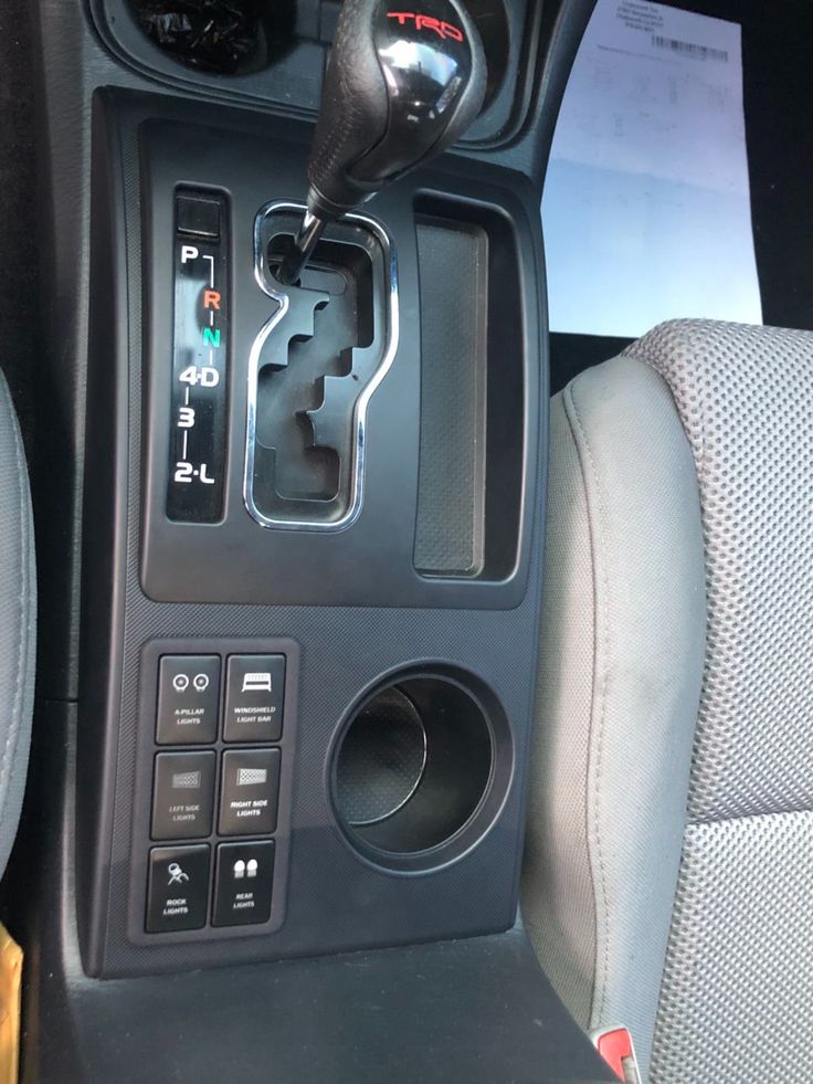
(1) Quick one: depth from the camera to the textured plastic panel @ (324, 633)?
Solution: The textured plastic panel @ (324, 633) sits about 60.0 centimeters away.
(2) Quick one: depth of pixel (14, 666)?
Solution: Pixel (14, 666) sits about 57.2 centimeters away.
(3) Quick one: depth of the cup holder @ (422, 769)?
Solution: The cup holder @ (422, 769) sits about 67.4 centimeters away.
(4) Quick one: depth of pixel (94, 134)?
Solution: Pixel (94, 134) sits about 60.9 centimeters away.
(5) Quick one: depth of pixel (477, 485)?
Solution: Pixel (477, 485) sits about 65.8 centimeters away.
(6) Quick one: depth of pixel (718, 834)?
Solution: Pixel (718, 834) sits about 67.3 centimeters away.
